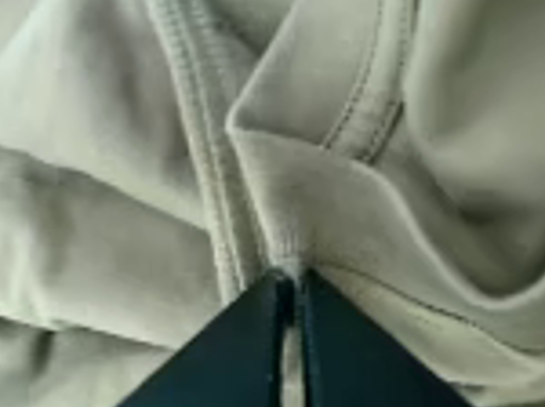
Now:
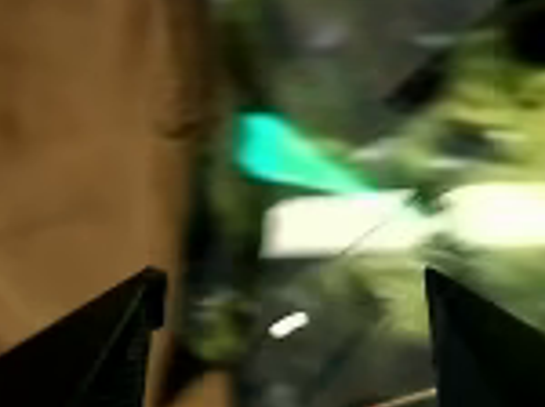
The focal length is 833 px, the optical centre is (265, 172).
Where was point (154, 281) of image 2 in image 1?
on the gripper
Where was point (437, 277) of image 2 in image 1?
on the gripper
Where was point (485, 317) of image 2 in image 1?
on the gripper
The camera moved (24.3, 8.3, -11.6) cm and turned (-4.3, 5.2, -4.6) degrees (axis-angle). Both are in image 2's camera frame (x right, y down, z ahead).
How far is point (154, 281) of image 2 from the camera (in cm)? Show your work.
Match in image 1: it moves with the camera, so can't triangulate
Estimated depth ≈ 18.8 cm
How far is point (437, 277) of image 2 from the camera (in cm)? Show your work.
Match in image 1: it moves with the camera, so can't triangulate
Estimated depth ≈ 18.9 cm
